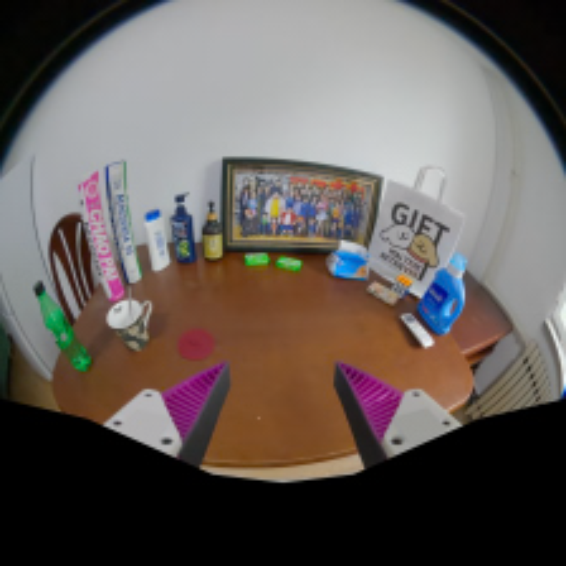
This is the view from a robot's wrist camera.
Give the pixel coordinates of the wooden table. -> (266, 329)
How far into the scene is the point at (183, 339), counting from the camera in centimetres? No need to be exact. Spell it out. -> forty-eight centimetres
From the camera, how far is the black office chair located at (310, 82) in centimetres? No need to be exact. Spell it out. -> not visible
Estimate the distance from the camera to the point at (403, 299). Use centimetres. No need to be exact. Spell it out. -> sixty-nine centimetres
